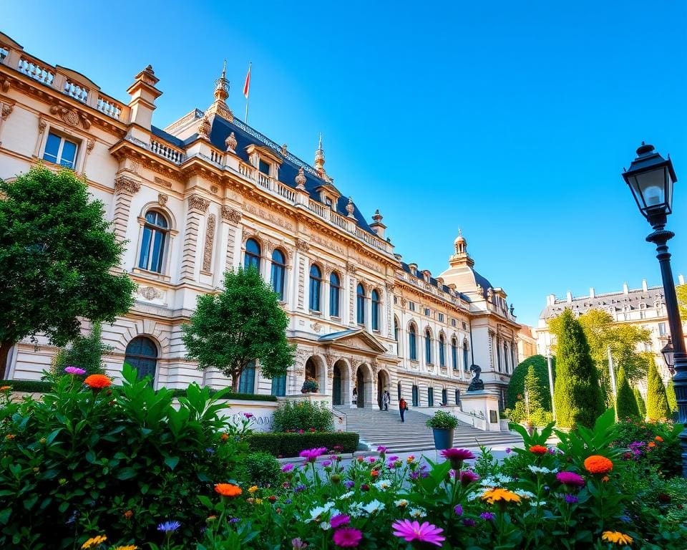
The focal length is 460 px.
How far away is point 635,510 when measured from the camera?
313cm

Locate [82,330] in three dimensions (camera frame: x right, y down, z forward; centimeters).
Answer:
(-1041, 221, 1831)

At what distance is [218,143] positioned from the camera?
27469mm

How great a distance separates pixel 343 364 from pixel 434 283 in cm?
2279

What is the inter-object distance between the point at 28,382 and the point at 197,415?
1262cm

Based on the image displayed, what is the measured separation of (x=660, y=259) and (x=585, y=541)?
5.22 meters

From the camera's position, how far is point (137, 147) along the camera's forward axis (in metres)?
21.2

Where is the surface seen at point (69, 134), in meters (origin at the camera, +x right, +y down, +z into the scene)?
(-11.86, -6.09, 19.89)

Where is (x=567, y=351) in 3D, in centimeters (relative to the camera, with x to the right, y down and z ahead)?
(997, 343, 2045)

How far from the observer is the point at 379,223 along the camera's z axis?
126 ft

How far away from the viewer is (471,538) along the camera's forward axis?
7.72 ft

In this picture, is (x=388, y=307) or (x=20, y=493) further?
(x=388, y=307)

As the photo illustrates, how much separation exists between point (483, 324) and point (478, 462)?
167ft

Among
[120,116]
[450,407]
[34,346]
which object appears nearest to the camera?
[34,346]

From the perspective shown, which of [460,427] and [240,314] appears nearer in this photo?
[240,314]

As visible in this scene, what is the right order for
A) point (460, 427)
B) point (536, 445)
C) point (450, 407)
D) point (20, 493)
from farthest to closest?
1. point (450, 407)
2. point (460, 427)
3. point (536, 445)
4. point (20, 493)

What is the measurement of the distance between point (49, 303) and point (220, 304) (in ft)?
20.1

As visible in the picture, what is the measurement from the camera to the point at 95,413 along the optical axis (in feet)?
9.82

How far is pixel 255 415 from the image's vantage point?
57.1 ft

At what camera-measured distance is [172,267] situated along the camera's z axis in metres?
22.4

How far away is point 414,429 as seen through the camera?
25719 millimetres

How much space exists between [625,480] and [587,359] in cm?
1878

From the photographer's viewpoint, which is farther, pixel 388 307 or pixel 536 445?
pixel 388 307
